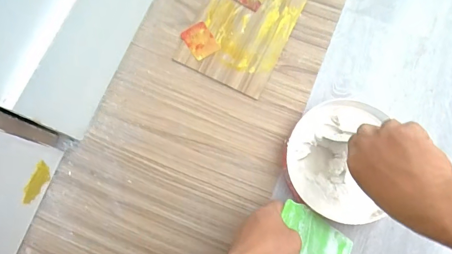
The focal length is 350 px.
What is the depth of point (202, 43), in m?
0.56
